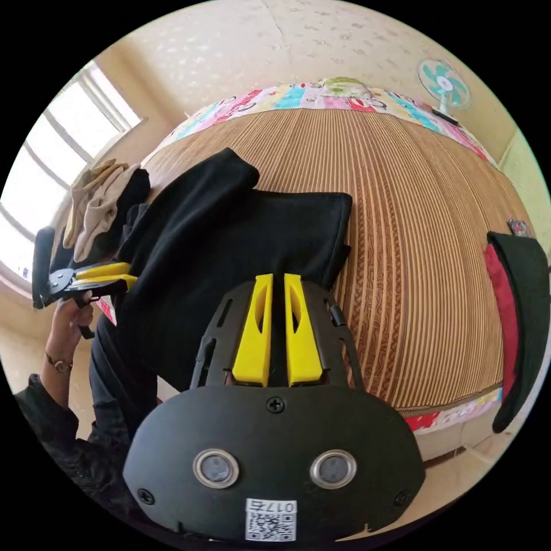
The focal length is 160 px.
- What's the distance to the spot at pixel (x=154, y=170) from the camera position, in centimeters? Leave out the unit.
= 60.3
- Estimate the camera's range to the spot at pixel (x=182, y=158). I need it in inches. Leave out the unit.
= 20.6
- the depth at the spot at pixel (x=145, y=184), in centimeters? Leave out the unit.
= 47.6
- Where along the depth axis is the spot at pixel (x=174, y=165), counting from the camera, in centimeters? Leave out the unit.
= 52.6
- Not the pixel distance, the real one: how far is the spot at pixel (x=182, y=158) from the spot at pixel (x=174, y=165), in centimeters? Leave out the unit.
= 4.8
